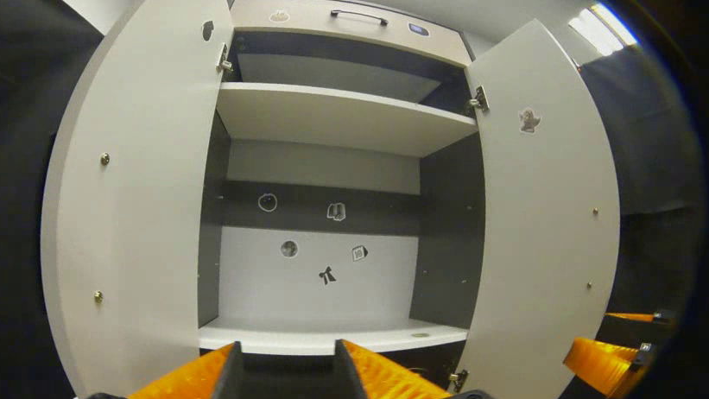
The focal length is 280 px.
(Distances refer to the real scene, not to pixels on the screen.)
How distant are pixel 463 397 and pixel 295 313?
21.45 inches

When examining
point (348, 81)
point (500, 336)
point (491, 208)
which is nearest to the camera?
point (500, 336)

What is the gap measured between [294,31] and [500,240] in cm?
48.5

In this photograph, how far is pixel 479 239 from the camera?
0.439 meters

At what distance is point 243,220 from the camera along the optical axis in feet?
1.777

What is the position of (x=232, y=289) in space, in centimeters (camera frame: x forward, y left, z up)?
(51.3, 25.3, -21.7)

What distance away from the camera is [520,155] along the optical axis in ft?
1.138

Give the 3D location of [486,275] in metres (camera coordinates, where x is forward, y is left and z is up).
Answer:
(0.396, -0.220, -0.130)

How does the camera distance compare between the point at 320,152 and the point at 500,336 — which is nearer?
the point at 500,336

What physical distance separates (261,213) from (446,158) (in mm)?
416

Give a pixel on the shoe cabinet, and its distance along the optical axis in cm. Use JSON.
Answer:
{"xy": [340, 117], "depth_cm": 45.8}

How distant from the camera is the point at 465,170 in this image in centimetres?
49.7

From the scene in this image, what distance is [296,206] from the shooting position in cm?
57.7

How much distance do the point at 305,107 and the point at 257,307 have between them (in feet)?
1.525

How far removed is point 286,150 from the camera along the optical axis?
58.5 centimetres

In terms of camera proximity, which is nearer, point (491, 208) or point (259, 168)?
point (491, 208)

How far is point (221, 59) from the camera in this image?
1.024 feet

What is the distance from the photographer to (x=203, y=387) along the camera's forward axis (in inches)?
2.87
